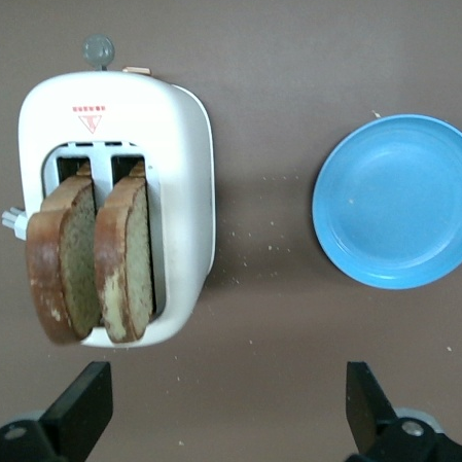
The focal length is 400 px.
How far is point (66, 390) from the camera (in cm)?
12.5
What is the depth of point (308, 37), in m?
0.426
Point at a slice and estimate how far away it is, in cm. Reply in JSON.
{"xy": [122, 255], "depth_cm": 24.0}
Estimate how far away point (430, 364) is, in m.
0.517
